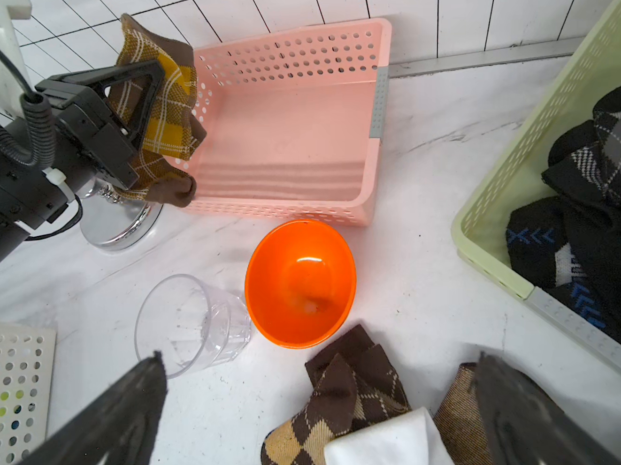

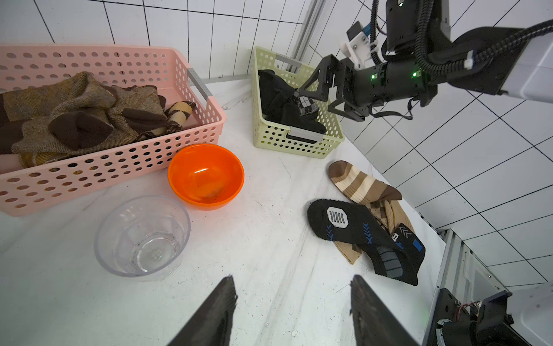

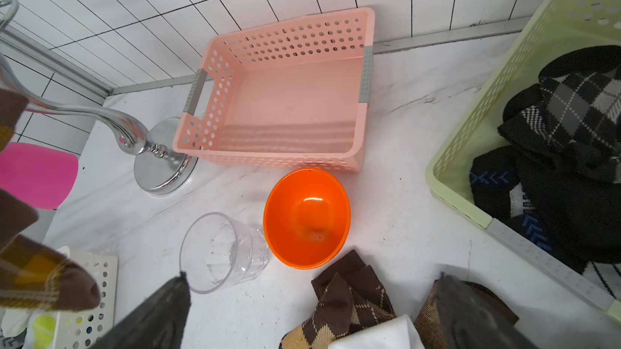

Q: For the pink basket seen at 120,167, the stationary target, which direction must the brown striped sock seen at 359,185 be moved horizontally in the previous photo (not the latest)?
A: left
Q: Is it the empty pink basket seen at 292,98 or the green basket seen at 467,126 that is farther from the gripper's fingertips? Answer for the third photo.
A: empty pink basket
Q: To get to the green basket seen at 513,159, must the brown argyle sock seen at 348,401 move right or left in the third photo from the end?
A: right
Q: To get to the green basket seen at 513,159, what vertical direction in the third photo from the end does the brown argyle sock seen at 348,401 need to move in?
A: up
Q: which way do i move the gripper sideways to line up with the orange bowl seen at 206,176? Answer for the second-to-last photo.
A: left
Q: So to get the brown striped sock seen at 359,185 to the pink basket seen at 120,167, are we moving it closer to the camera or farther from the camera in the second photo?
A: closer
